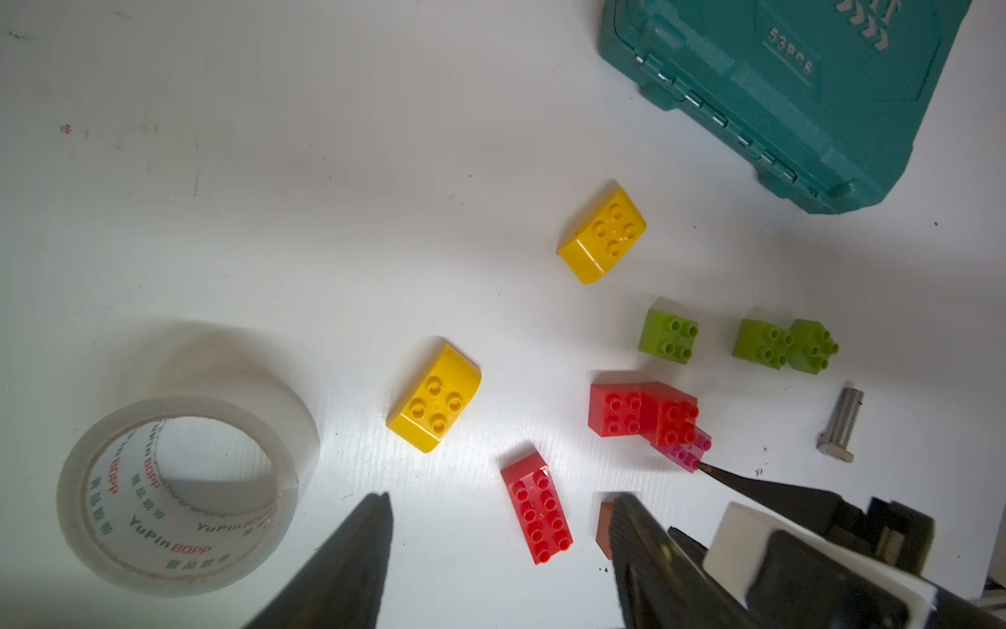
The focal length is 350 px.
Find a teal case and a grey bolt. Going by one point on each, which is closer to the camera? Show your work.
Teal case: pixel (808, 79), depth ≈ 22.3 cm
Grey bolt: pixel (833, 444), depth ≈ 32.5 cm
Compare the depths: 22.3 < 32.5
Closer to the camera: teal case
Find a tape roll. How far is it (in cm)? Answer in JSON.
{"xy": [169, 546], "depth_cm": 17.9}
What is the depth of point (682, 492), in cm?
29.9
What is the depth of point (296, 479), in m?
0.177
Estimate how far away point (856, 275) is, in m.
0.325
